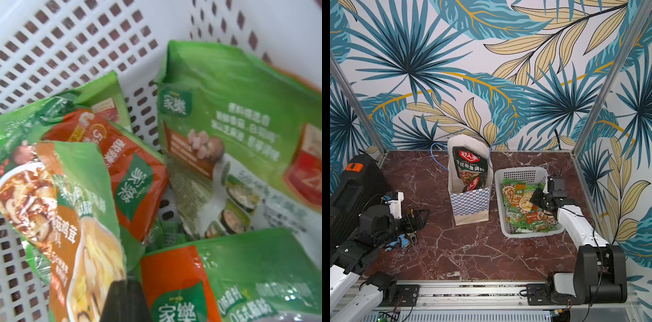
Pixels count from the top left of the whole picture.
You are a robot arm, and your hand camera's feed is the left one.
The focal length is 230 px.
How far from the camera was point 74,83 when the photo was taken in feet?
0.630

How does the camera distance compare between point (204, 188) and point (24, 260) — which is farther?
point (24, 260)

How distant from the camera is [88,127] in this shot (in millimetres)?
186

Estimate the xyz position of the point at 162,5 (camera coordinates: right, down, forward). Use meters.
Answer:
(0.000, -0.099, 0.158)

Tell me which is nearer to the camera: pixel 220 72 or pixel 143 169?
pixel 220 72

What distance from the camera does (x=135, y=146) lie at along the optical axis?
18.7cm

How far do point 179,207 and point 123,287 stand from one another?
87mm

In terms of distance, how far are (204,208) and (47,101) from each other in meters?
0.155

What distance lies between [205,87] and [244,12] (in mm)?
31

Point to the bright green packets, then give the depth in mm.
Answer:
(281, 159), 99 mm

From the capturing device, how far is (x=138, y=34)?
0.175 metres

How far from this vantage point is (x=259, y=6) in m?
0.090

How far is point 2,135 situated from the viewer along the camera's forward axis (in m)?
0.199

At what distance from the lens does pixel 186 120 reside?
0.133 m

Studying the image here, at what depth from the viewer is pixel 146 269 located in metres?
0.169

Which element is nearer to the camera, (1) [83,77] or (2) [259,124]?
(2) [259,124]

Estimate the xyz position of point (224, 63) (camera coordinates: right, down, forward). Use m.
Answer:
(0.026, -0.039, 0.104)

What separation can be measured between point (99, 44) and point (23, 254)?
0.188m
